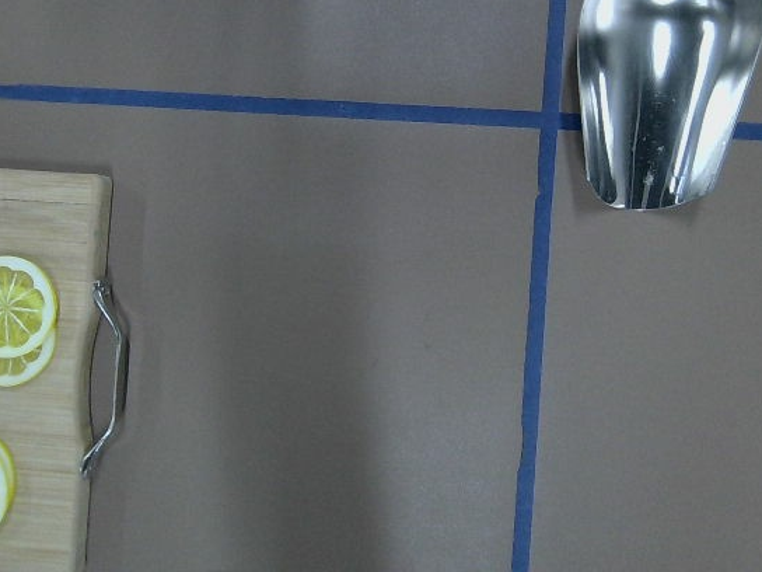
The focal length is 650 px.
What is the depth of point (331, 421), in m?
0.39
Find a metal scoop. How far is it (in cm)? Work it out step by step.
Location: (666, 69)
Opposite edges: (577, 28), (748, 86)
Apparent size = sqrt((748 - 577)**2 + (86 - 28)**2) = 181 px
Actual size ~ 10.0 cm
Depth = focal length * actual size / apparent size = 650 * 10.0 / 181 = 35.9 cm
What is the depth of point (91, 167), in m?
0.40
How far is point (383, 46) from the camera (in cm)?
39.1
